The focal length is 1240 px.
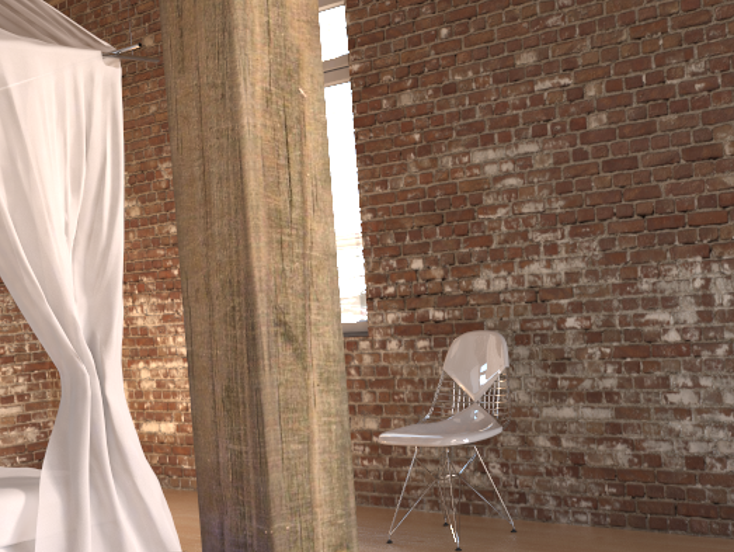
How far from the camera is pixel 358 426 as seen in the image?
252 inches

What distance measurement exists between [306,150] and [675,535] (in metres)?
2.86

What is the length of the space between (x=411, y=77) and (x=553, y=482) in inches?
81.0

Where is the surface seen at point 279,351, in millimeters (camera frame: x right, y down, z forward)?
(-208, 183, 2975)

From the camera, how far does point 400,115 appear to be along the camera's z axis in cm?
611

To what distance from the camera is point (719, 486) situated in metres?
5.00

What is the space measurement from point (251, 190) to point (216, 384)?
1.60 feet

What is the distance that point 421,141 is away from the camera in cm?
603

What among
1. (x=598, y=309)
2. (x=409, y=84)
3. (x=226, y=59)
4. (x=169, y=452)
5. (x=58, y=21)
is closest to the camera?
(x=226, y=59)

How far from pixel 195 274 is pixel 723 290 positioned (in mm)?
2633

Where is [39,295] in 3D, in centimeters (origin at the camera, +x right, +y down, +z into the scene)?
(-117, 7, 444)

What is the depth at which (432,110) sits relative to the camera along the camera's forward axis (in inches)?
235

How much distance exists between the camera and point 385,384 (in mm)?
6264

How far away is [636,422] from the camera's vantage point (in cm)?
526

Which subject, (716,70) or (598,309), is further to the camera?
(598,309)

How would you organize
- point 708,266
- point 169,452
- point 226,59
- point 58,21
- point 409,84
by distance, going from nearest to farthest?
1. point 226,59
2. point 58,21
3. point 708,266
4. point 409,84
5. point 169,452

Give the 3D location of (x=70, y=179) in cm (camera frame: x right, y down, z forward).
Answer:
(-110, -36, 462)

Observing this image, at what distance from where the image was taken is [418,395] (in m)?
6.11

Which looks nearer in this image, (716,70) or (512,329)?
(716,70)

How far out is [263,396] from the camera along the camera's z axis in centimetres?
293

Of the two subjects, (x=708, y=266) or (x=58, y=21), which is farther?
(x=708, y=266)

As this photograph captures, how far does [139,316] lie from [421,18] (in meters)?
2.80

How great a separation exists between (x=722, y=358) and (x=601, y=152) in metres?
1.03
